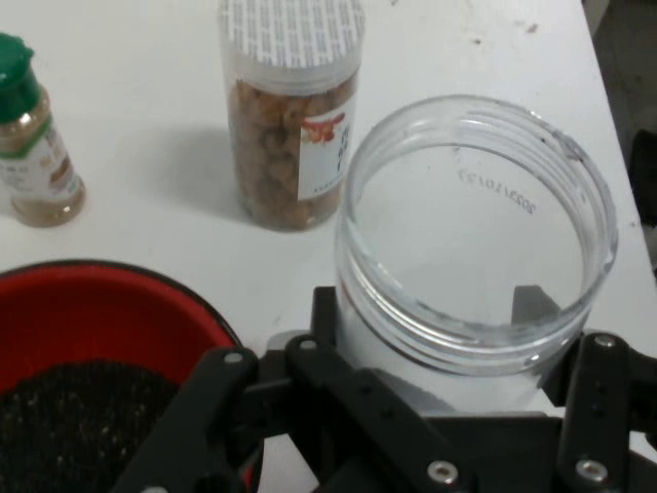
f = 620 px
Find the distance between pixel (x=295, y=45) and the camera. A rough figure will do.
about 0.26 metres
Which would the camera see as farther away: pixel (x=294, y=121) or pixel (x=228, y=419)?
pixel (x=294, y=121)
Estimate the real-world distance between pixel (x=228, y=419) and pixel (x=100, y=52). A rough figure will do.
about 0.36 metres
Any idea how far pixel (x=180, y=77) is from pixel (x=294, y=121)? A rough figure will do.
about 0.17 metres
